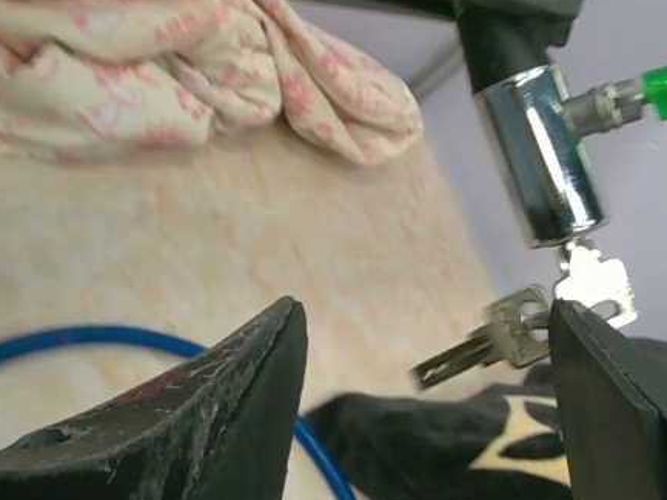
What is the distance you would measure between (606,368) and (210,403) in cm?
5.7

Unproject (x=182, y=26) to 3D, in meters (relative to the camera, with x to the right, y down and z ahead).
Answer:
(-0.112, -0.169, 0.522)

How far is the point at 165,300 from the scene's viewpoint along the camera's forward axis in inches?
19.96

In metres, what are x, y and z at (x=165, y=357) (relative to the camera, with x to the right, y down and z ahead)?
(-0.111, 0.073, 0.484)

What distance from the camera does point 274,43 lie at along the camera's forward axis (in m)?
0.609

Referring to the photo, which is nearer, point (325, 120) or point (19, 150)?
point (19, 150)

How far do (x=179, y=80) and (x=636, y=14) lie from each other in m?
0.539

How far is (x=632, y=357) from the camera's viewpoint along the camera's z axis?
9.9 cm

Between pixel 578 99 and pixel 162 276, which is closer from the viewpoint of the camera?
pixel 578 99

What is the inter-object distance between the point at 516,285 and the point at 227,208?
0.410 metres

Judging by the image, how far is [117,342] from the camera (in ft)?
1.529

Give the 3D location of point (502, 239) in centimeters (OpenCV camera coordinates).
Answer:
(22.3, -1.4, 85.3)

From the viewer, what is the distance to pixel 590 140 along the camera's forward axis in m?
0.779

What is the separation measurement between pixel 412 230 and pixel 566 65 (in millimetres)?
296

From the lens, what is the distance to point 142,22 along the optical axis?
51.0cm

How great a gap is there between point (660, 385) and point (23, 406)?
396 millimetres

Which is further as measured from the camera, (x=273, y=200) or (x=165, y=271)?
(x=273, y=200)

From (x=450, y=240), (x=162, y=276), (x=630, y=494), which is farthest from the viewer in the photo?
(x=450, y=240)

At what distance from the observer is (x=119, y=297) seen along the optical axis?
0.487 metres

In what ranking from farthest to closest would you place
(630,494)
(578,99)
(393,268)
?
(393,268) → (578,99) → (630,494)

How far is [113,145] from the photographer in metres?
0.508

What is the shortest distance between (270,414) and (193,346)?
0.387 meters

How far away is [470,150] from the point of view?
2.936 feet
